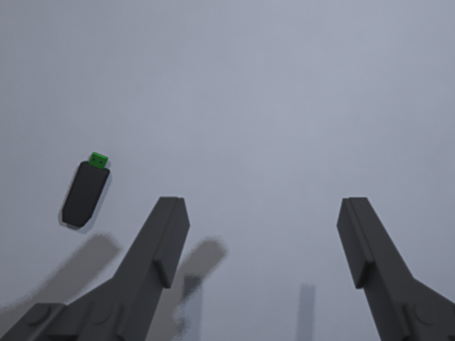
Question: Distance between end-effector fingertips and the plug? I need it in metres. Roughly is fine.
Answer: 0.10

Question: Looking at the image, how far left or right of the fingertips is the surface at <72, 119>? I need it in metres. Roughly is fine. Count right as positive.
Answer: -0.10

